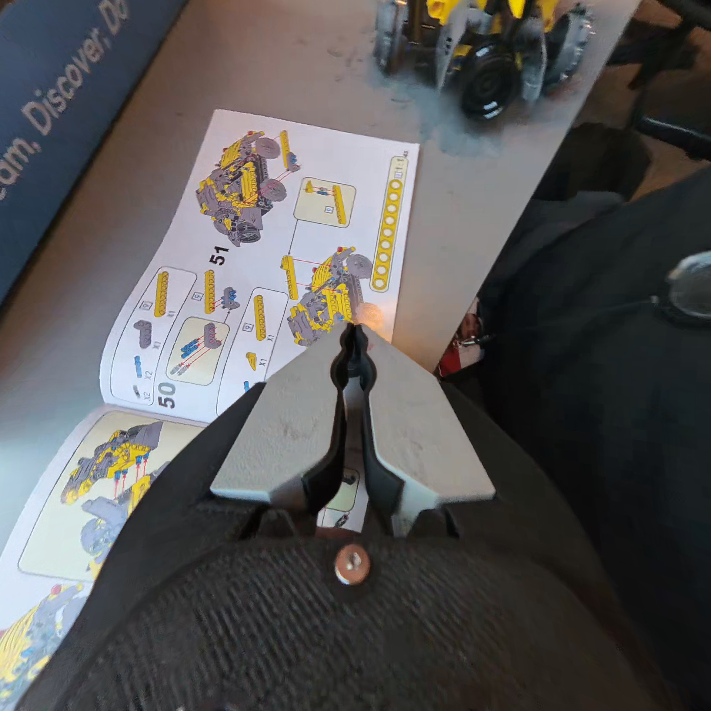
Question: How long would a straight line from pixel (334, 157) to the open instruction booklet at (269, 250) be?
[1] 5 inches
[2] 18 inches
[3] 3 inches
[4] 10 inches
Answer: [3]

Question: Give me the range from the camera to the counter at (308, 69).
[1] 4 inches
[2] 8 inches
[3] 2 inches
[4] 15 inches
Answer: [2]

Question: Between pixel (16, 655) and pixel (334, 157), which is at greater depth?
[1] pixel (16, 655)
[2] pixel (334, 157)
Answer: [2]

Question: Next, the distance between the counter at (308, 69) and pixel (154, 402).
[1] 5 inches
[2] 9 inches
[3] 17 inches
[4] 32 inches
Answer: [2]

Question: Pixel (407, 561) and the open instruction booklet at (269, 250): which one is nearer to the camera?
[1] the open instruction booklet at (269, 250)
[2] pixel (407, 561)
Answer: [2]

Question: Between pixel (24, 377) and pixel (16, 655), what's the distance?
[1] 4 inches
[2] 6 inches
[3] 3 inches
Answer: [1]

